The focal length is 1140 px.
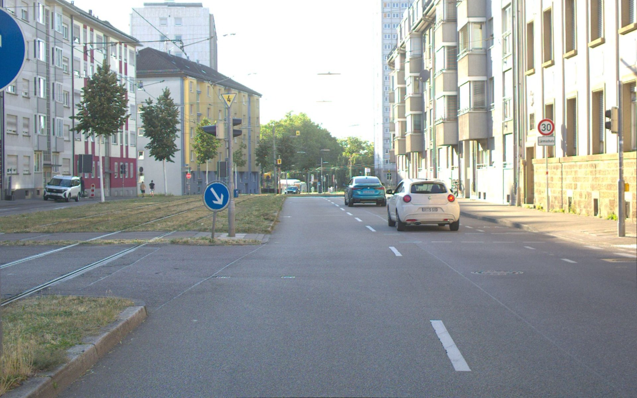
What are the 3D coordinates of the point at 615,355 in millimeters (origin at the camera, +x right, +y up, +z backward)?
(2534, -1350, -9640)

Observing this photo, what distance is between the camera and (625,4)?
32038 mm

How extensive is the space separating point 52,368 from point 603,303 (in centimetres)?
772

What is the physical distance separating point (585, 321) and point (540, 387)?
3775mm

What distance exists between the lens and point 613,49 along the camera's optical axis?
33.6 metres

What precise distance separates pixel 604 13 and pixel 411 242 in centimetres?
1322

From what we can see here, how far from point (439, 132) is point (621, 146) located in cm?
4411

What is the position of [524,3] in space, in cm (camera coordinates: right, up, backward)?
(845, 775, -4625)

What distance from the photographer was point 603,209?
1361 inches

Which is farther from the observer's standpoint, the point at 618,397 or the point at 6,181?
the point at 6,181

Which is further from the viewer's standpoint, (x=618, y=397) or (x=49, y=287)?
(x=49, y=287)

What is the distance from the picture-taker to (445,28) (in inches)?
2599

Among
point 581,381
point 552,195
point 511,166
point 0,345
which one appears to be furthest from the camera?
point 511,166

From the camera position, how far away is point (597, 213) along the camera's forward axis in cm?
3531

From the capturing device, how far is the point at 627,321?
1193 centimetres

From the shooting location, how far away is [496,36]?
53.5 m

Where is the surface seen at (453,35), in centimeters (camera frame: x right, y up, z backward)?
(760, 881, -6309)

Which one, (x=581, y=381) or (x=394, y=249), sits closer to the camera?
(x=581, y=381)

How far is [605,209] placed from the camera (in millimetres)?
34509

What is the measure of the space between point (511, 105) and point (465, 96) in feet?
43.9

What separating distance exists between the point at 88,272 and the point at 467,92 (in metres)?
48.0

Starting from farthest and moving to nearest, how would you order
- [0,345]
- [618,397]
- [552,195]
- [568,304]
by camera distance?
1. [552,195]
2. [568,304]
3. [0,345]
4. [618,397]

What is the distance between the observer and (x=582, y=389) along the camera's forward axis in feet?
26.8
